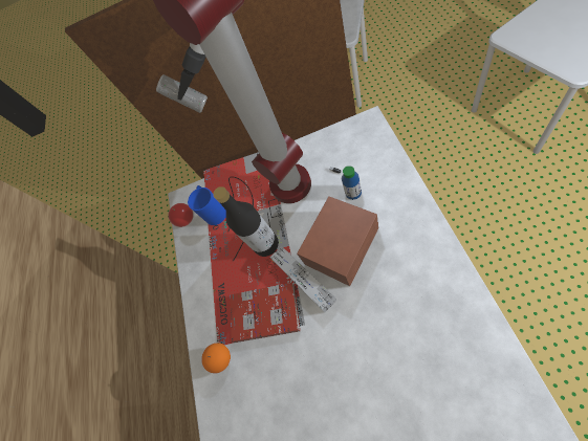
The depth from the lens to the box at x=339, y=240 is 846 millimeters.
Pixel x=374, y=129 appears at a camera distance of 1064 millimeters.
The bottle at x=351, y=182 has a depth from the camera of 906 millimeters.
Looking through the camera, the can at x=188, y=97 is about 982 millimeters away.
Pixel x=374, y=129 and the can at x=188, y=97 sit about 559 millimeters from each other.
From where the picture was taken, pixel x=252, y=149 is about 1546 millimeters away.
